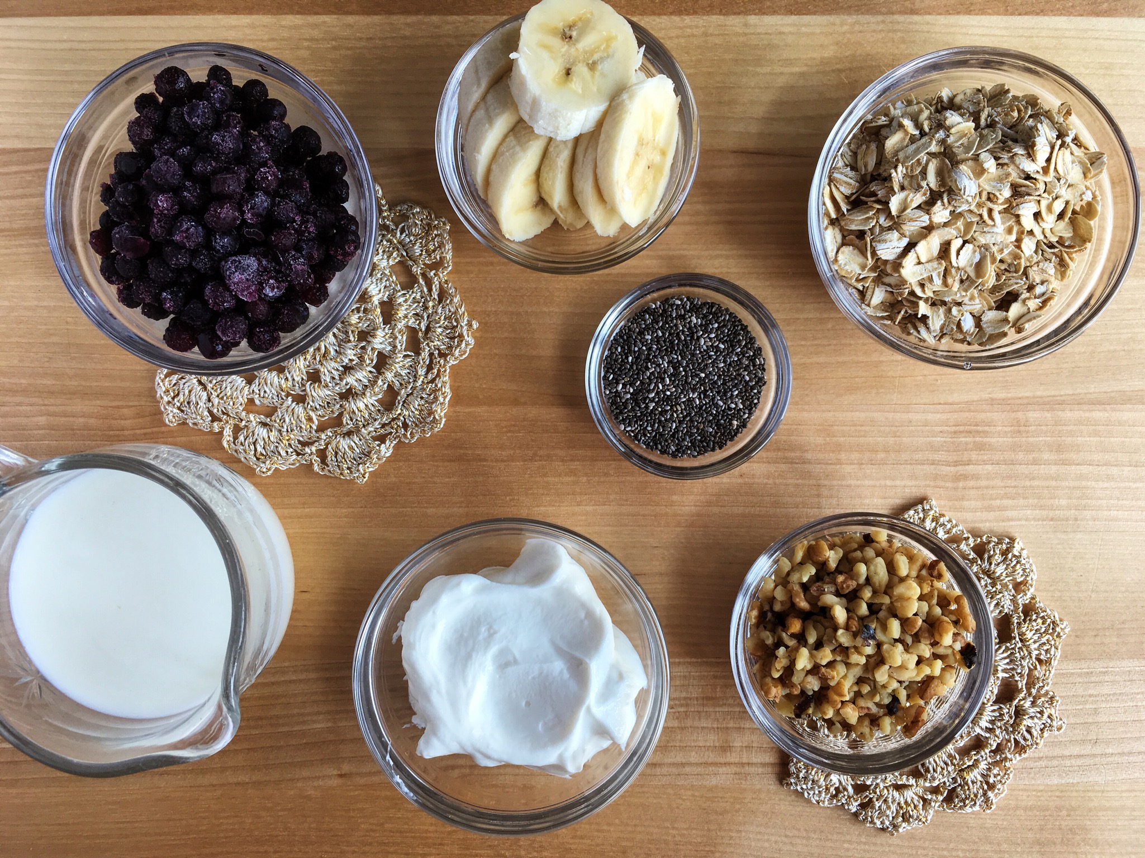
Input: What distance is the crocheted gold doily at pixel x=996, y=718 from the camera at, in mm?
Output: The crocheted gold doily at pixel x=996, y=718 sits about 302 millimeters away.
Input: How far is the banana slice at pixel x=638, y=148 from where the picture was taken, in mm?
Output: Close to 269 millimeters.
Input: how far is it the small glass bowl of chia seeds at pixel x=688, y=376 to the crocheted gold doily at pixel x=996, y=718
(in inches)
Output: About 5.8 inches, straight-line.
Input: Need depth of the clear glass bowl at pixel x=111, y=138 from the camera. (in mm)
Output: I'd say 281 millimeters.
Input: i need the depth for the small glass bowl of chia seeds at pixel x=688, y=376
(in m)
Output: Maybe 0.300 meters.
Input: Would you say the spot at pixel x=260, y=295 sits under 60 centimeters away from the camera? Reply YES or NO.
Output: YES
